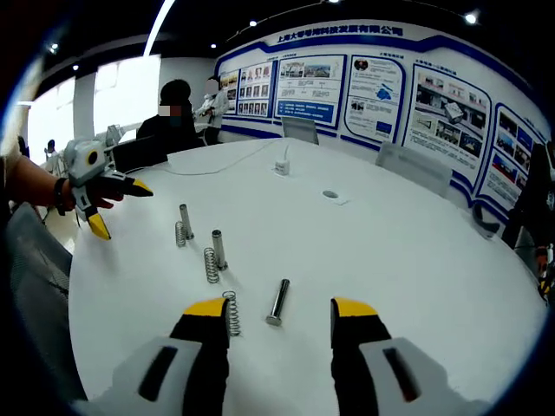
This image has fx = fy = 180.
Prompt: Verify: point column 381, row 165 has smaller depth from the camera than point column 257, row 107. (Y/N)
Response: Y.

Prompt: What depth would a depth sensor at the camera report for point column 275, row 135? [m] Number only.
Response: 2.84

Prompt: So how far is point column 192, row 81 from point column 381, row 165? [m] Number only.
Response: 4.70

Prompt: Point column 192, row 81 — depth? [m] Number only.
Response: 3.23

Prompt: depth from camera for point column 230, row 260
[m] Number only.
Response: 0.24

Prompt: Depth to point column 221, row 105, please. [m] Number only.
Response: 2.17

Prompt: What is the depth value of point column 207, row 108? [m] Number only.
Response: 2.03

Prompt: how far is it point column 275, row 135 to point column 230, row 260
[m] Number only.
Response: 2.94

